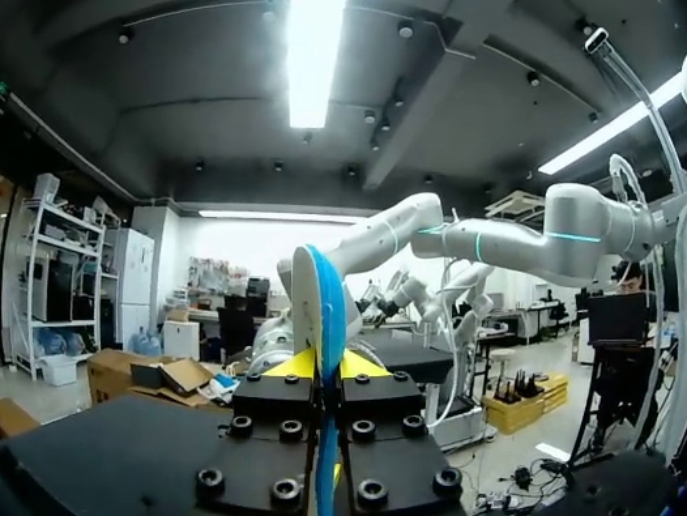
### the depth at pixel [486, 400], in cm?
178.6cm

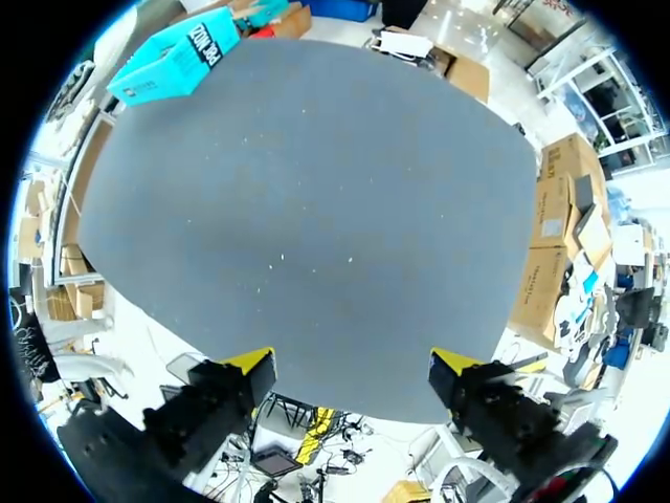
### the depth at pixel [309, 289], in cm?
30.8cm

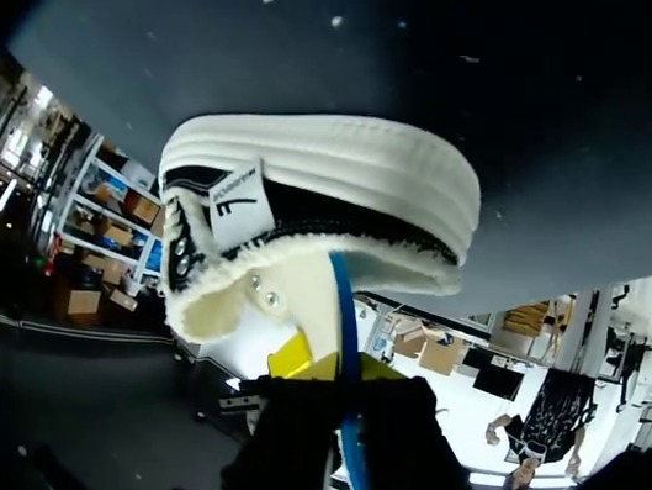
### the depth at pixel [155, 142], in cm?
22.7cm

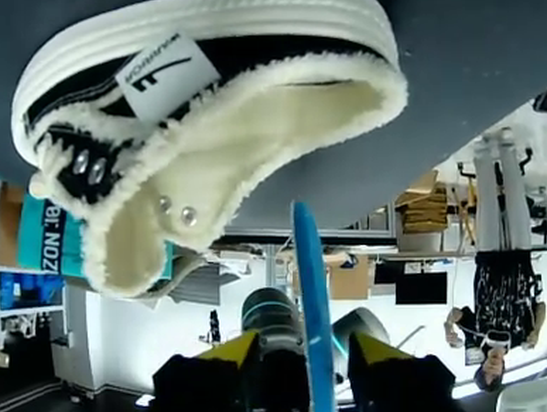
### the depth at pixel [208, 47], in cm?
10.1cm

